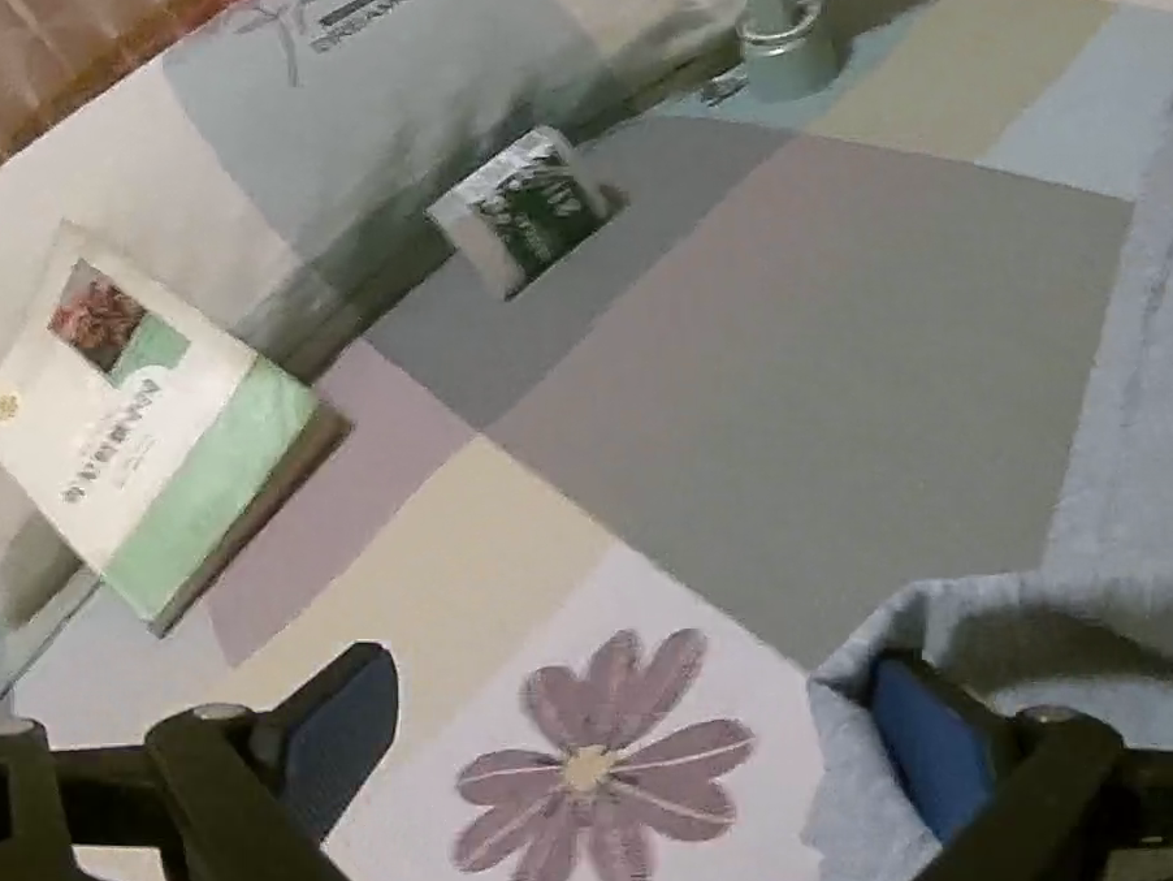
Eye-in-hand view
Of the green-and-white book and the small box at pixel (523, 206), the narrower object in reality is the small box.
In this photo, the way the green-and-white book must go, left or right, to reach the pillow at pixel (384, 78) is right.
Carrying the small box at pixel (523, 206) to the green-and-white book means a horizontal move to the left in the frame.
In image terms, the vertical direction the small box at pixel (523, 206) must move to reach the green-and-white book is down.
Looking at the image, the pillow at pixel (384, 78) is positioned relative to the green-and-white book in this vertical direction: up.
